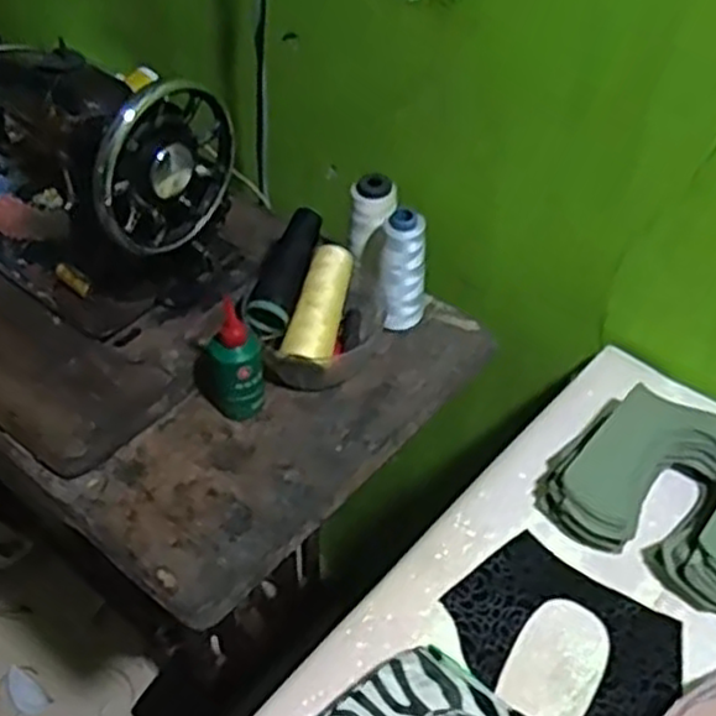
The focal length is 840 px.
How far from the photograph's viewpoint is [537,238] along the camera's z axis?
768 mm

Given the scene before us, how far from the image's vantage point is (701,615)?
591 mm

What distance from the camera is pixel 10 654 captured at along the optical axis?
127.5 centimetres

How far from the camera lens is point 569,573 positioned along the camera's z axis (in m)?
0.612

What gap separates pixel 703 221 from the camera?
0.658 meters

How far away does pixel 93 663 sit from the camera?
4.301 feet

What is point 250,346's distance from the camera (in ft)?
2.228

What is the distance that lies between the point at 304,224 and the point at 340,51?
0.161 metres

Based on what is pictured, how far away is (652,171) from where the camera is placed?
660 mm

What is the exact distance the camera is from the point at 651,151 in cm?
65.2

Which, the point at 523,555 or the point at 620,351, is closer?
the point at 523,555

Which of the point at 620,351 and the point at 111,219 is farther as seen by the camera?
the point at 620,351

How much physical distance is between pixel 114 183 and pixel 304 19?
26.4cm

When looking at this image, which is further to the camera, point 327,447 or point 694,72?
point 327,447

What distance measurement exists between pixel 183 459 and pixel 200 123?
26.9 centimetres

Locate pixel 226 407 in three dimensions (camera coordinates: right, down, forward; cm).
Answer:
(-10.9, 4.1, 69.2)

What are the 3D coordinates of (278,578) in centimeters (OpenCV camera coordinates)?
(-11.2, 31.3, 116.4)

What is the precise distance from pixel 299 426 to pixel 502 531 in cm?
19.5

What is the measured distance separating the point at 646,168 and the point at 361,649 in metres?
0.405

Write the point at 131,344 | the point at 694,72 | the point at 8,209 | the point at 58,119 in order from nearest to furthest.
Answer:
the point at 694,72 < the point at 58,119 < the point at 131,344 < the point at 8,209

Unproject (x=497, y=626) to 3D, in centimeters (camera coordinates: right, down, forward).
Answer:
(9.7, 18.7, 58.3)

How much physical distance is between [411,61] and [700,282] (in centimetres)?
29.7

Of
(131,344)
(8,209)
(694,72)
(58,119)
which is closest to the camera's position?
(694,72)
